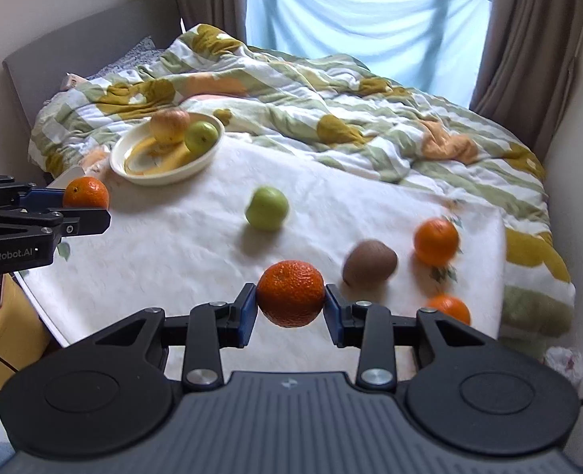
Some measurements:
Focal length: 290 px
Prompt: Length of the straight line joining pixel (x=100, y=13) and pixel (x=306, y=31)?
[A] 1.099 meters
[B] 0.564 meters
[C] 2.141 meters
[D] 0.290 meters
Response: [A] 1.099 meters

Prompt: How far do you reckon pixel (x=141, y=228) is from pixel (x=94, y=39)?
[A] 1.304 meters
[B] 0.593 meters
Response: [A] 1.304 meters

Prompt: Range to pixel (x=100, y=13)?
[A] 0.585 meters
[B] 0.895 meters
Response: [B] 0.895 meters

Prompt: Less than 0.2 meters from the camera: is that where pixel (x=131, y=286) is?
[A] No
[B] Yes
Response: [A] No

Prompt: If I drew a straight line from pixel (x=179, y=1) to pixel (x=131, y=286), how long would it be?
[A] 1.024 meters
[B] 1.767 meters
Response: [B] 1.767 meters

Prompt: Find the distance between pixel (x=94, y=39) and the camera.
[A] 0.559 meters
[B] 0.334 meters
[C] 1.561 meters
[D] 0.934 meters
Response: [D] 0.934 meters

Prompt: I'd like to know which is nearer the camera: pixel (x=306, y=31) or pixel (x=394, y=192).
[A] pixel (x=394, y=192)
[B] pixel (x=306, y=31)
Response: [A] pixel (x=394, y=192)

